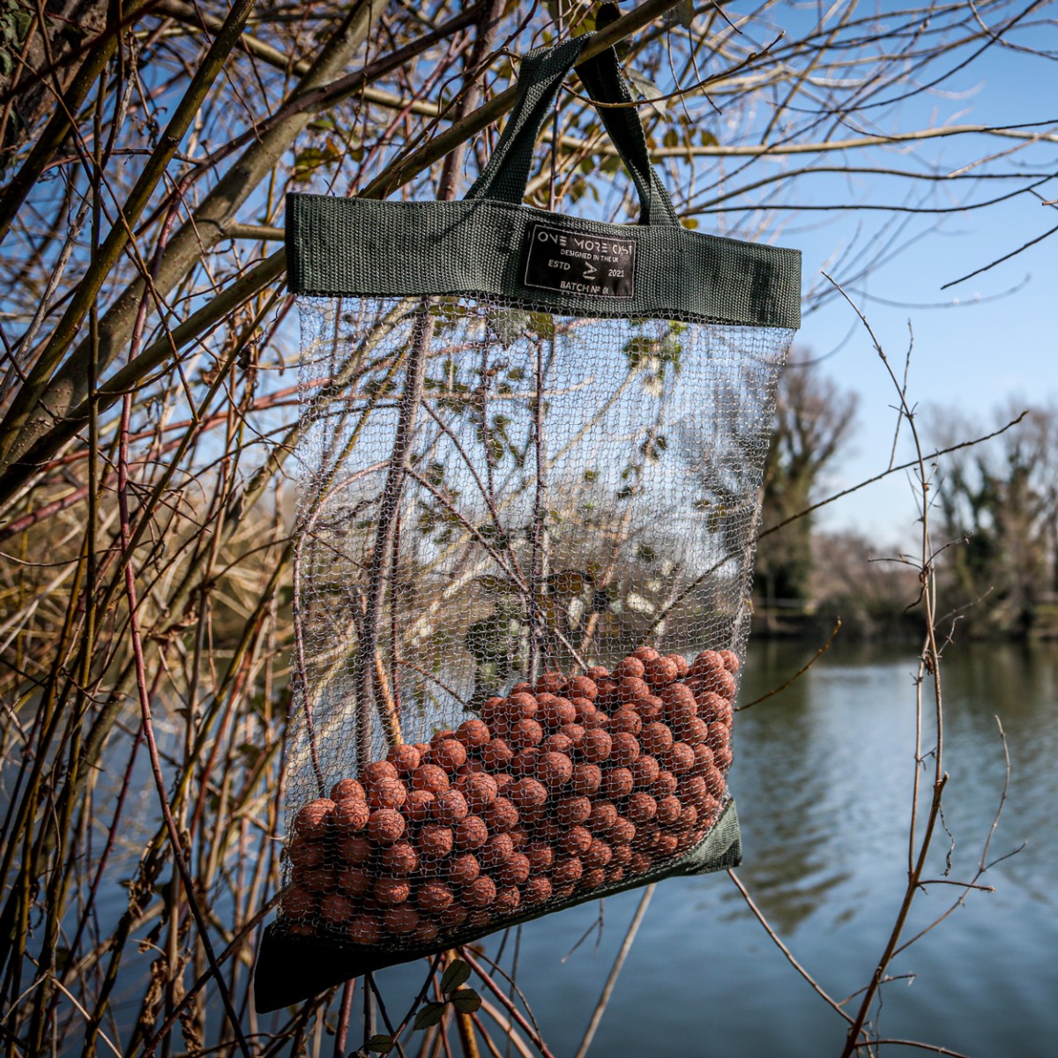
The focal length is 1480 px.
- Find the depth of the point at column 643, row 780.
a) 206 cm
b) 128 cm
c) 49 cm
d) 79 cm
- d
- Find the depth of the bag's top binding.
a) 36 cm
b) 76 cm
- b
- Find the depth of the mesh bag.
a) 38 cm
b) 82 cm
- b
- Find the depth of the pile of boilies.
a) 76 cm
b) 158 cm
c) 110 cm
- a
